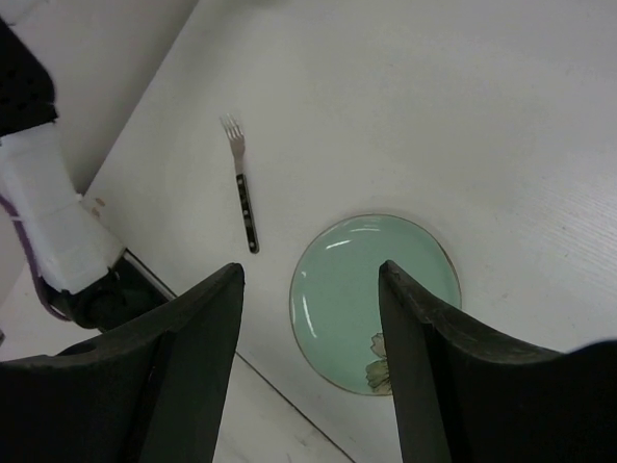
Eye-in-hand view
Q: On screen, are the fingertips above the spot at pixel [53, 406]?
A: Yes
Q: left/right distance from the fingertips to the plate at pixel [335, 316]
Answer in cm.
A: Right: 1.9 centimeters
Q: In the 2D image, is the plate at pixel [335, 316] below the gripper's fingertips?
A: Yes
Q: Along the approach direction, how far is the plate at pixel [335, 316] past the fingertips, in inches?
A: 5.4 inches
